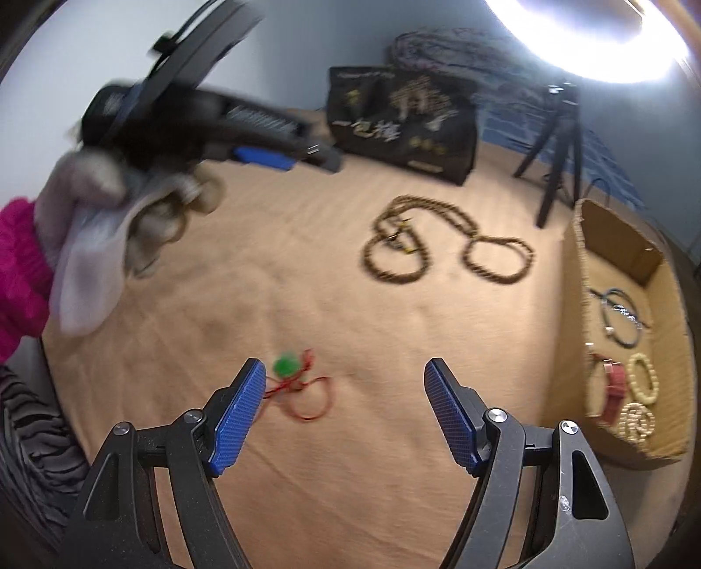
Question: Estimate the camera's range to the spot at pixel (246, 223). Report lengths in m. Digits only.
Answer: 0.306

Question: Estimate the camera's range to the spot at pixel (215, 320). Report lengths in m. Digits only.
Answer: 0.226

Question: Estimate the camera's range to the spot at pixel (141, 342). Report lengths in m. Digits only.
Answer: 0.217

